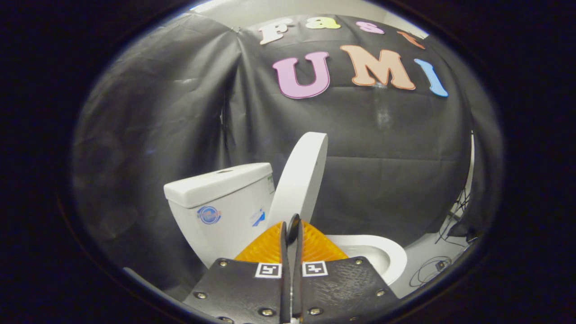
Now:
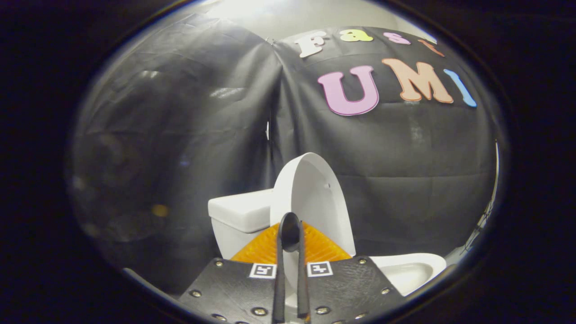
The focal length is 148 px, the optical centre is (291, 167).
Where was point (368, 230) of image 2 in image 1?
[320, 207]
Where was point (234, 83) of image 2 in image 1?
[189, 75]
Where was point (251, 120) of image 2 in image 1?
[203, 108]
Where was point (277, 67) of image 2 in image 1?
[236, 54]
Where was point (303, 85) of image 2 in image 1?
[259, 70]
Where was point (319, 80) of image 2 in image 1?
[274, 65]
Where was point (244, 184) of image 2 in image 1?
[199, 168]
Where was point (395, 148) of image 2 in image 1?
[343, 130]
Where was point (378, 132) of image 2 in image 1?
[326, 115]
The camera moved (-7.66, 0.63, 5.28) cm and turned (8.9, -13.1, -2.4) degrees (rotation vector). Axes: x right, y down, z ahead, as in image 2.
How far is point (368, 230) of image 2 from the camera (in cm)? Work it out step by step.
Match in image 1: (320, 207)
Lens distortion: too large to triangulate
Depth ≈ 58.4 cm
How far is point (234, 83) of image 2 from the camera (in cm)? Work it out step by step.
Match in image 1: (189, 75)
Lens distortion: too large to triangulate
Depth ≈ 56.2 cm
